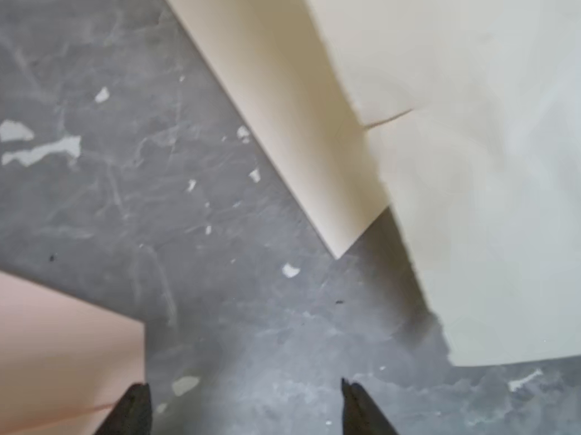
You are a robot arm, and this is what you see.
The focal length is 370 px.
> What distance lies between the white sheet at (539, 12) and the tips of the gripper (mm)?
110
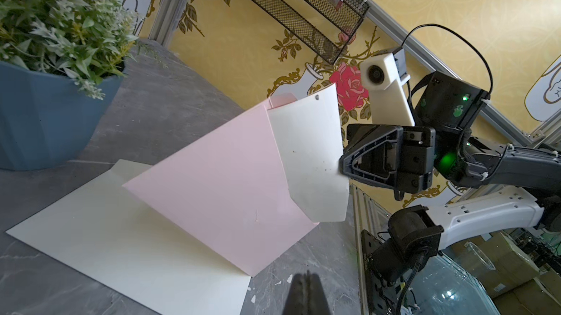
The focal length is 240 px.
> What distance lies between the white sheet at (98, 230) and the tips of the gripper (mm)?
260
